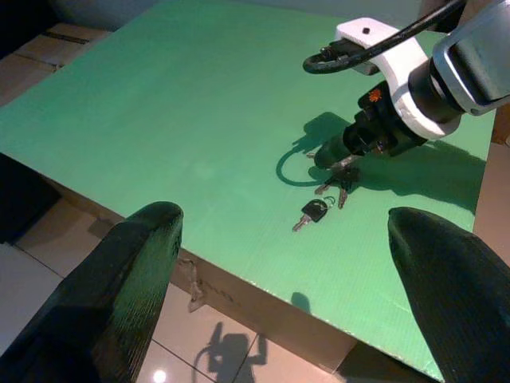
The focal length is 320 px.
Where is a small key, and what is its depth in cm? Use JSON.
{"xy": [314, 211], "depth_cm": 30.5}
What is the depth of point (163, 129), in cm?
39.2
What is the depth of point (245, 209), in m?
0.314
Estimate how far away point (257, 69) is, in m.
0.448
